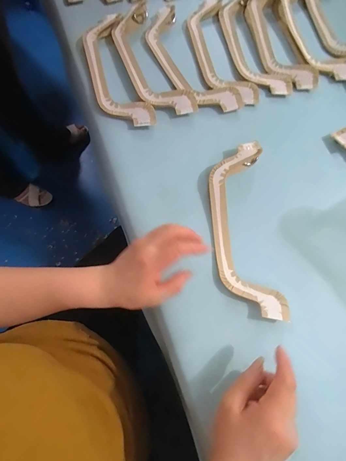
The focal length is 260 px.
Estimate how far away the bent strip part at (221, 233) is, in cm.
36.9
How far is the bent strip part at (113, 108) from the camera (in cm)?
44.7
